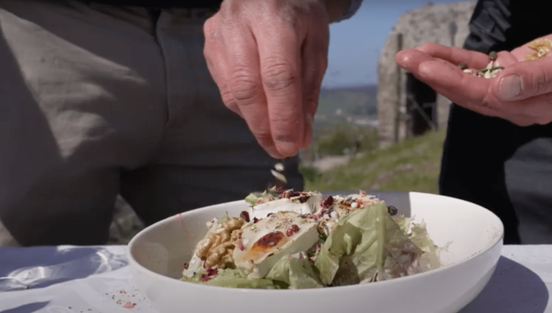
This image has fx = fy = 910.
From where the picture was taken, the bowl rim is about 48.0 centimetres away.
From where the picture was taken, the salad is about 56.0 centimetres away.
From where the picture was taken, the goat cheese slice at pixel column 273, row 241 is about 55.1 centimetres away.
